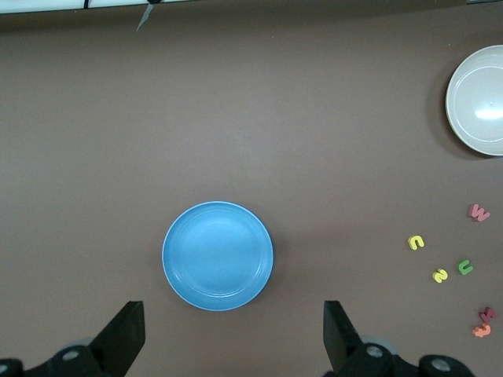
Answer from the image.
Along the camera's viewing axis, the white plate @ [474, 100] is 55.8 centimeters out.
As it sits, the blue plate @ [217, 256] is 1.7 centimeters tall.
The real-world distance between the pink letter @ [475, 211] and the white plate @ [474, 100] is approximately 20.6 centimeters.
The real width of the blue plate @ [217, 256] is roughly 19.9 centimeters.
